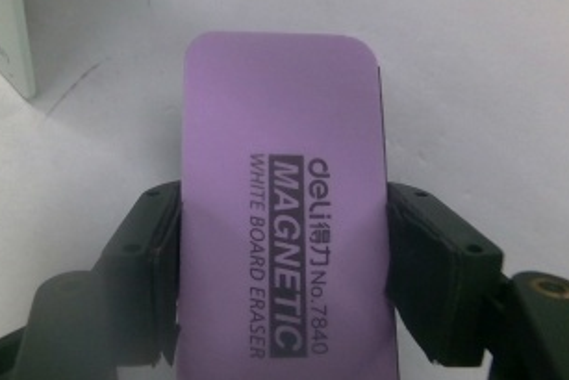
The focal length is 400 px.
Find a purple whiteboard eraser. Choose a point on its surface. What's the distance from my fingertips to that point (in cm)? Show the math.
Where the fingertips would meet: at (277, 210), depth ≈ 11.2 cm
Purple whiteboard eraser: at (288, 336), depth ≈ 7.8 cm
Forward = object depth - fingertip depth = 7.8 - 11.2 = -3.4 cm
Right of the fingertips ≈ -0.1 cm
Down from the fingertips ≈ 2.3 cm
Distance = sqrt(forward^2 + right^2 + down^2) = sqrt((-3.4)^2 + (-0.1)^2 + 2.3^2) = 4.1 cm
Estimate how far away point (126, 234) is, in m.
0.074
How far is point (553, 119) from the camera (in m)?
0.153
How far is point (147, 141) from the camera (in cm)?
14.1
